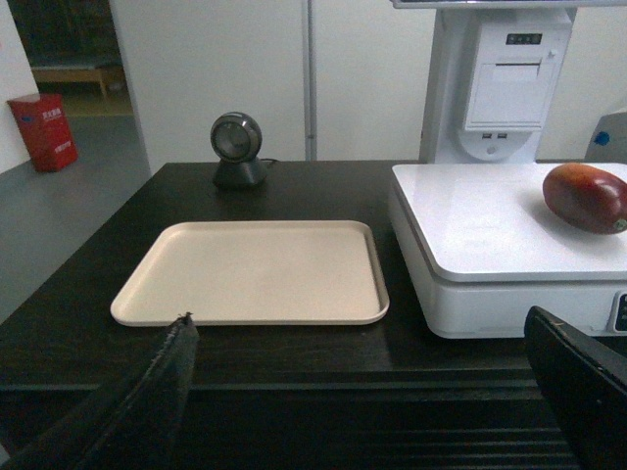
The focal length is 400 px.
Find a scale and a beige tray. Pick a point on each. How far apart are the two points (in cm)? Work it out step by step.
Scale: pixel (491, 283), depth ≈ 35.1 cm
Beige tray: pixel (231, 273), depth ≈ 49.5 cm
Offset in the image plane ≈ 26.5 cm
Depth offset = 49.5 − 35.1 = 14.4 cm
Total distance = √(offset in the image plane² + depth offset²) = √(26.5² + 14.4²) = 30.2 cm
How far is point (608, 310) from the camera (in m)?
0.355
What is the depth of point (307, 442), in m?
0.393
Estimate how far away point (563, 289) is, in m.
0.348
